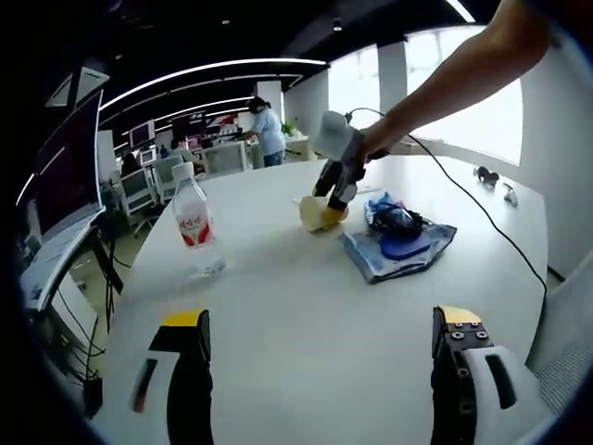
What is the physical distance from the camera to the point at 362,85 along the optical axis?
3.011m

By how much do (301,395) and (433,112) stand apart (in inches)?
15.28

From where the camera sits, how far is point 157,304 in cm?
21.3

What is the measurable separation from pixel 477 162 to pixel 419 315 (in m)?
2.530

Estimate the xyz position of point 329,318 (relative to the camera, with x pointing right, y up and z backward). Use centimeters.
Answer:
(1.7, -10.7, -21.4)

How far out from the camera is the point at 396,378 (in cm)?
13.7

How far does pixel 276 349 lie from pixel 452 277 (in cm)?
27.3

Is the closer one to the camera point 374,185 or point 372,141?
point 372,141

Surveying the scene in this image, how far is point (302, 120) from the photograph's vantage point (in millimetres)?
5325

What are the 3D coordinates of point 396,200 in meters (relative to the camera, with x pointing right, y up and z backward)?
(0.229, 0.077, -0.521)

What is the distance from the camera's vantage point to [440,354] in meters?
0.061

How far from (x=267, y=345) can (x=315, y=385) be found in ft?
0.228

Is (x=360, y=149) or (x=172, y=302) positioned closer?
(x=172, y=302)

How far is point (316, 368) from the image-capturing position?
0.158 metres

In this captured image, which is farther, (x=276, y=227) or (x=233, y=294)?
(x=276, y=227)

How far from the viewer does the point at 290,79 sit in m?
4.800

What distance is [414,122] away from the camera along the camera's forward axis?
0.801ft

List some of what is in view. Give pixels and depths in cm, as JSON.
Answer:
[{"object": "paper cup", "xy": [315, 213], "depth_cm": 35.8}, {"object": "white table", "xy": [306, 306], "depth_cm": 23.1}]
